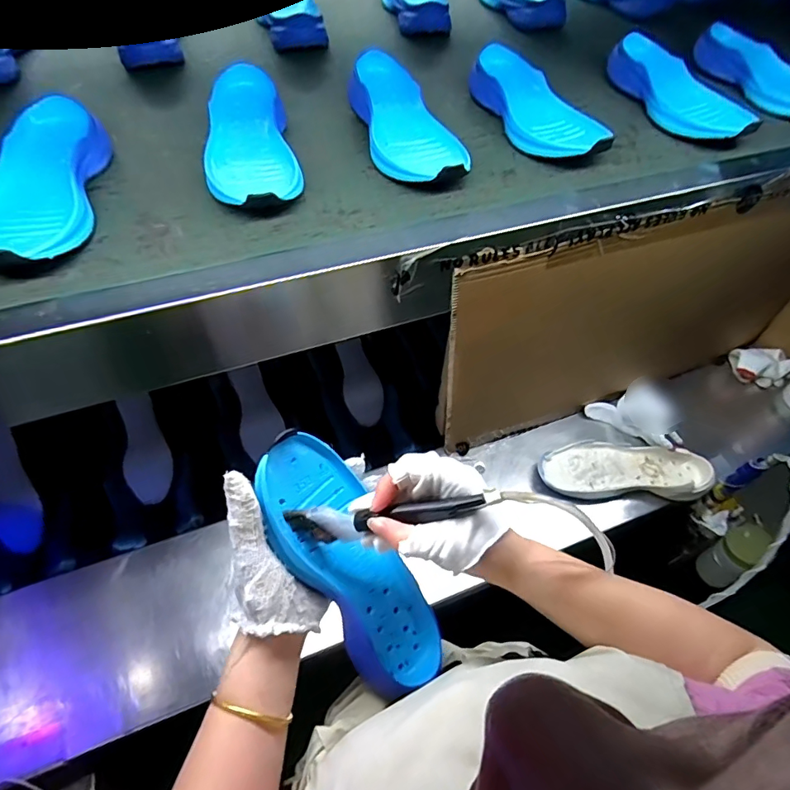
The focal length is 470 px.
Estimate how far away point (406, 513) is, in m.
0.34
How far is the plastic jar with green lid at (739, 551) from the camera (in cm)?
83.8
